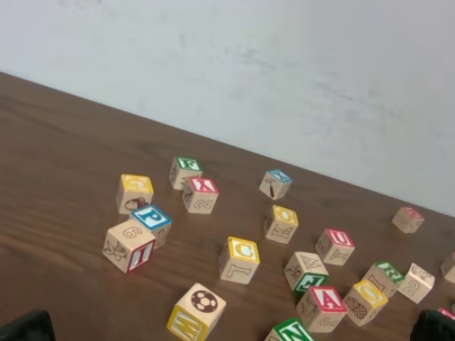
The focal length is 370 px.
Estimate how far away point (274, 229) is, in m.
0.423
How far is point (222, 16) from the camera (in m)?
0.517
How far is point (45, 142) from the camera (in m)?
0.434
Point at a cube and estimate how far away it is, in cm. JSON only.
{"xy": [198, 308], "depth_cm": 27.1}
